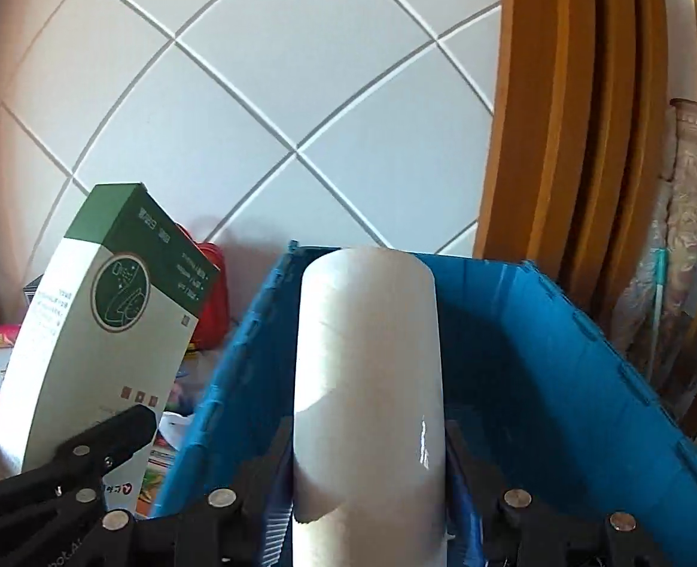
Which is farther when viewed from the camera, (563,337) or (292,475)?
(563,337)

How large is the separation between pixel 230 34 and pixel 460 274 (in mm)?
720

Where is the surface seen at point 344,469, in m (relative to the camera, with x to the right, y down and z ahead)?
(-0.001, 0.045, 0.082)

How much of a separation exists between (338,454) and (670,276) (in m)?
1.22

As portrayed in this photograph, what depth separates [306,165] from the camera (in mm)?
808

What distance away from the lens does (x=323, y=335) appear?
104 millimetres

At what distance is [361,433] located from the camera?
0.09 meters

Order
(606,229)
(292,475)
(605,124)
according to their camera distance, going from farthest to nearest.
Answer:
(606,229), (605,124), (292,475)

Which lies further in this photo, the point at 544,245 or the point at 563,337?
the point at 544,245

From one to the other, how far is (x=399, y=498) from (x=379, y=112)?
2.703 feet

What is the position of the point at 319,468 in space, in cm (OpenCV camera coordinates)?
(-0.8, 4.7, 8.5)

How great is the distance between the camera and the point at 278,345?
39.7 centimetres

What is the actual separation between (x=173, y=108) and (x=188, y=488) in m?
0.82

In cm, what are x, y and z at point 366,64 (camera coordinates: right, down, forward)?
(3.4, -49.8, 72.5)

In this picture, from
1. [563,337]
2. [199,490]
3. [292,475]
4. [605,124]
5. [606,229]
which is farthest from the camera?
[606,229]

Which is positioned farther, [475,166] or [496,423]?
[475,166]

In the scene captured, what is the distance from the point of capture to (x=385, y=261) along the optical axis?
111 mm

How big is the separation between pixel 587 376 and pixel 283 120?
754 millimetres

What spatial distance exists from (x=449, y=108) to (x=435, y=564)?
879mm

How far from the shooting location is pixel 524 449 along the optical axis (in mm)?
453

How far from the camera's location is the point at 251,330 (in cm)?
32.8

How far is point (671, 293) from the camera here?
2.676 feet

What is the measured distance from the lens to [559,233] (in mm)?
755
